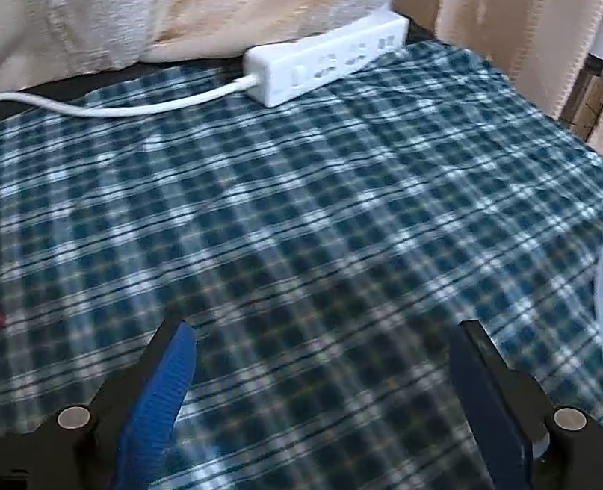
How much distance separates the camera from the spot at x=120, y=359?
21.3 cm
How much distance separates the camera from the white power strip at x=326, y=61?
37.4 cm
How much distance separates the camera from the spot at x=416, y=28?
50.3 cm
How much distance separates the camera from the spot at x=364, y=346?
22.8 cm
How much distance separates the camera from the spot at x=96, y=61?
34.4 cm
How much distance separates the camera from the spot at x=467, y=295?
25.0 cm
